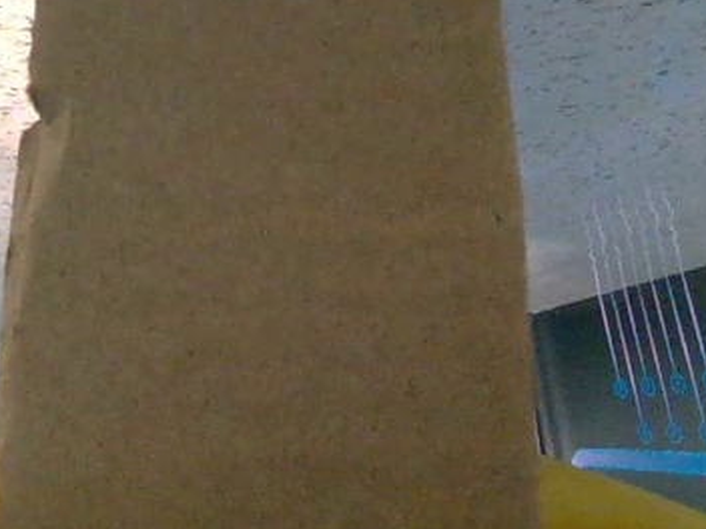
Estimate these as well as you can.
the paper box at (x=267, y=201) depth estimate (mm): 58
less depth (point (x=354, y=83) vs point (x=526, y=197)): point (x=354, y=83)
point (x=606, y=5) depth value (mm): 179
